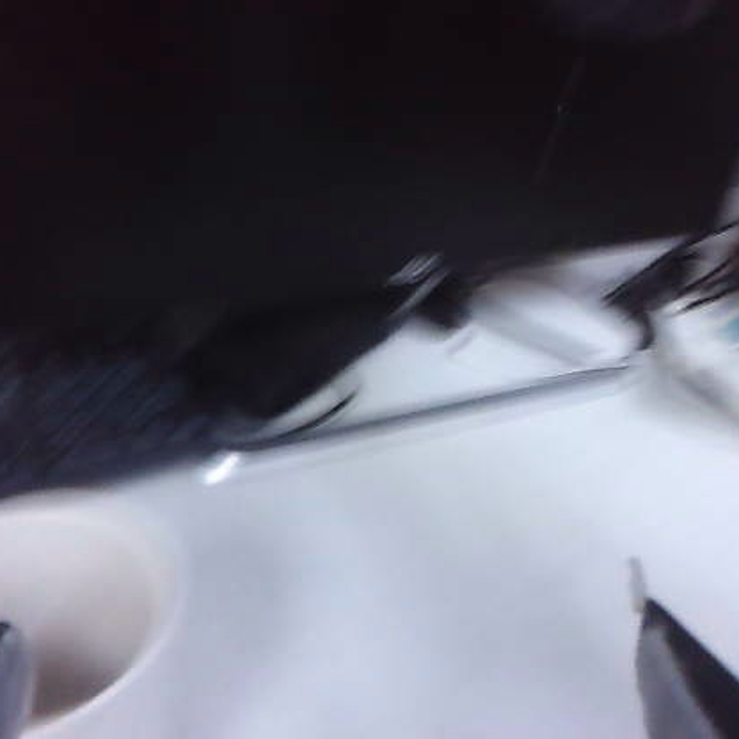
Relative to the end effector, the white cup near (73, 569) falls on the left.
To be level with the white cup near (73, 569), the gripper must still advance 13.6 centimetres.
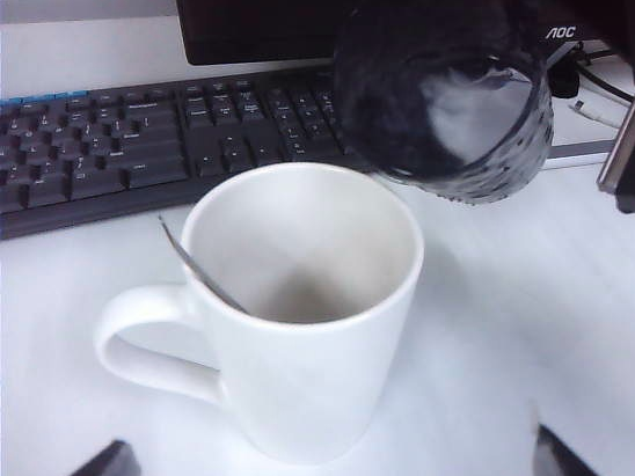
Relative to the end effector, the white cup near (309, 243) falls on the left.
To be level with the black keyboard near (99, 154), the gripper must still advance 27.2 centimetres.
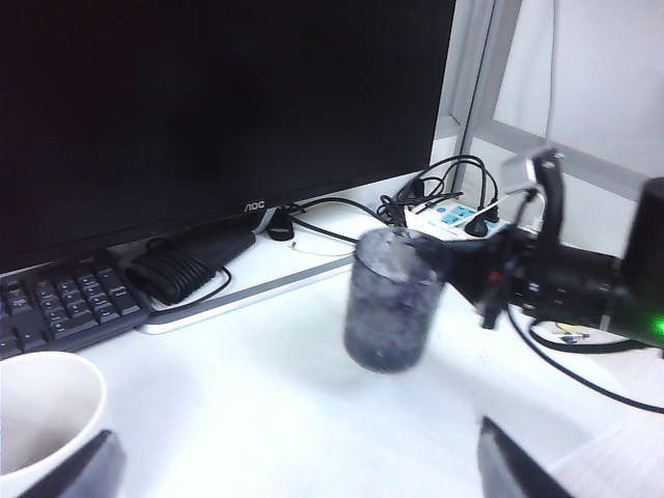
Relative to the end effector, the white cup near (54, 391) falls on the left.
To be level with the black keyboard near (63, 306), the gripper must still advance 30.4 centimetres.
